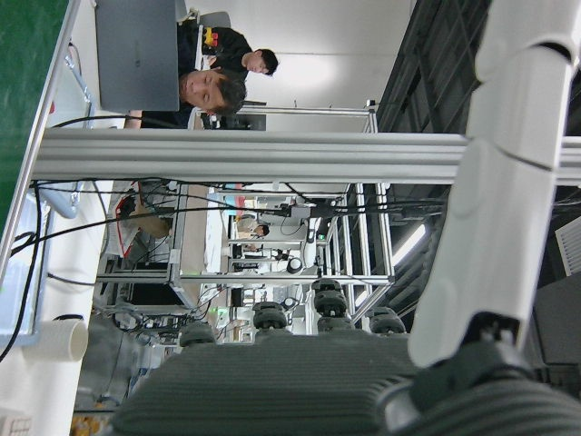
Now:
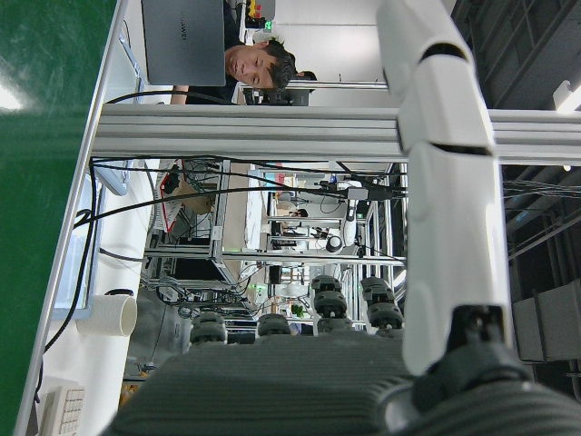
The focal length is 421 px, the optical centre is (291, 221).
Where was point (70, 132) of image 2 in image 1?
[9, 155]
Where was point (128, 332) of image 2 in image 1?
[79, 358]
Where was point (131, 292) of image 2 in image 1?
[81, 317]
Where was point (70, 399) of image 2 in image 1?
[15, 429]
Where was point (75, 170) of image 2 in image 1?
[15, 193]
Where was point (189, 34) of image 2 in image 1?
[142, 60]
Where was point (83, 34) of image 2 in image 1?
[26, 63]
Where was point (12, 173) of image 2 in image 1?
out of view
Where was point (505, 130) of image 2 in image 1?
[428, 152]
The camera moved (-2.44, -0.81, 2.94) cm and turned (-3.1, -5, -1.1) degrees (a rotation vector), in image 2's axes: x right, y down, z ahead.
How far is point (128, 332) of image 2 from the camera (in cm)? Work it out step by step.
Same point in image 1: (79, 358)
Lens distortion: small
Without the rotation = (79, 358) rotated by (3.1, 5, 1.1) degrees = (124, 325)
Shift in y = 325 - 332 = -7 px, too small to triangulate
Estimated depth ~ 91.8 cm
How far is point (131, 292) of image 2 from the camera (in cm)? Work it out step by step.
Same point in image 1: (81, 317)
Lens distortion: small
Without the rotation = (81, 317) rotated by (3.1, 5, 1.1) degrees = (125, 287)
Shift in x = 125 - 131 = -6 px, too small to triangulate
Estimated depth ~ 96.4 cm
